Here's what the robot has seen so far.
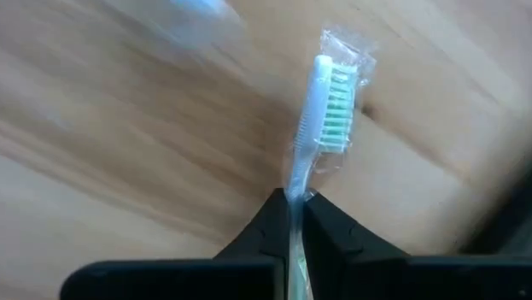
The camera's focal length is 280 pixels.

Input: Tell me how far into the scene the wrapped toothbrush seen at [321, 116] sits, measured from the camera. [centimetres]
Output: From the viewpoint of this photo, the wrapped toothbrush seen at [321, 116] is 9.3 centimeters away.
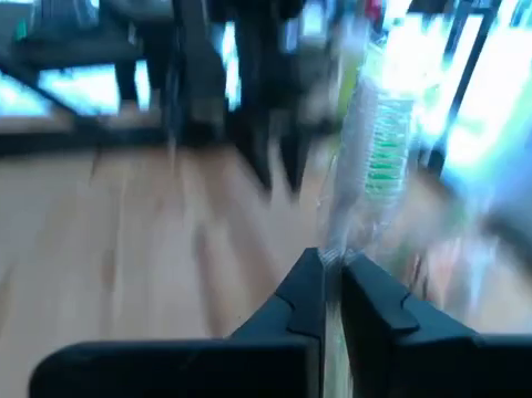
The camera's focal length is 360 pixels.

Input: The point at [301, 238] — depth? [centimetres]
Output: The camera sees the point at [301, 238] at a depth of 46.1 centimeters.
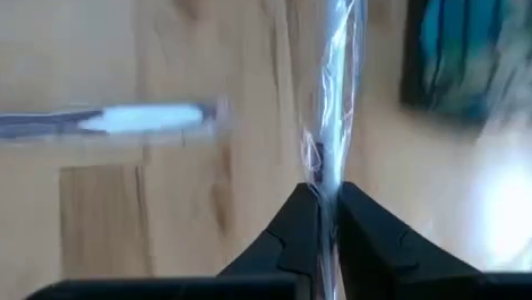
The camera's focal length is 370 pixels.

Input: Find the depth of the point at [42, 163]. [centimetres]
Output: The point at [42, 163] has a depth from the camera of 18.3 centimeters.
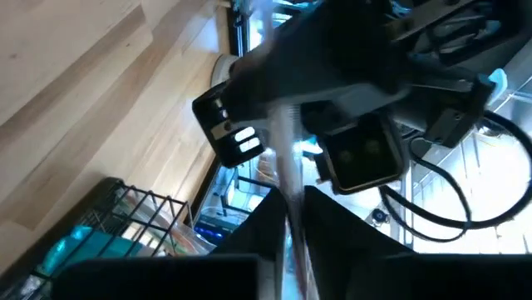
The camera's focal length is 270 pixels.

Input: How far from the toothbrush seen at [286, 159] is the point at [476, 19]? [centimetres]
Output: The vector from the point at [476, 19] to the toothbrush seen at [286, 159] has a length of 12.1 centimeters.
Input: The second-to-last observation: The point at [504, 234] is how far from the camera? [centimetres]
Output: The camera is separated from the point at [504, 234] by 27.6 centimeters.
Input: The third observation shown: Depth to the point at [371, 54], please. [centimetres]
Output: The point at [371, 54] sits 25.5 centimeters from the camera.
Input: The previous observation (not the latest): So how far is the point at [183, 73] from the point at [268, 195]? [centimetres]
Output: The distance from the point at [183, 73] to the point at [268, 195] is 8.5 centimeters.
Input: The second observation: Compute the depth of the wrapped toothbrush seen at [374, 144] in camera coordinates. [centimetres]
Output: In camera coordinates, the wrapped toothbrush seen at [374, 144] has a depth of 9.8 centimeters.
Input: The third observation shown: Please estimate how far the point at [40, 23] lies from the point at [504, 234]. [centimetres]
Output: A string stretched from the point at [40, 23] to the point at [504, 234] would measure 33.9 centimeters.
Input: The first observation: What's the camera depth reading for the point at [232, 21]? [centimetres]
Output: Measured from the camera, the point at [232, 21] is 8.1 centimeters away.
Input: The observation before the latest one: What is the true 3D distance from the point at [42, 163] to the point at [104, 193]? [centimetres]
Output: The distance from the point at [42, 163] to the point at [104, 193] is 3.1 centimeters.
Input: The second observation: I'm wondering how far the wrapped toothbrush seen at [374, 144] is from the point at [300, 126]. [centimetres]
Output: The vector from the point at [300, 126] to the wrapped toothbrush seen at [374, 144] has a length of 27.1 centimeters.
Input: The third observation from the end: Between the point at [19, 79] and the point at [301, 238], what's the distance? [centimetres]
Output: A straight line from the point at [19, 79] to the point at [301, 238] would be 45.1 centimeters long.
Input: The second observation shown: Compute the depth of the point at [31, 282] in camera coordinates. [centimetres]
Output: The point at [31, 282] has a depth from the camera of 39.7 centimeters.
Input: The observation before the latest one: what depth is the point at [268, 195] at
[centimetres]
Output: The point at [268, 195] appears at a camera distance of 21.9 centimeters.
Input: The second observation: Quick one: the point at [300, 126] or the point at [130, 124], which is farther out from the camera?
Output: Seen from the camera, of the point at [130, 124] and the point at [300, 126] the further one is the point at [130, 124].
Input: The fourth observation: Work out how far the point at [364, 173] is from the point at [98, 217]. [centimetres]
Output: Between the point at [364, 173] and the point at [98, 217], the distance is 26.4 centimeters.
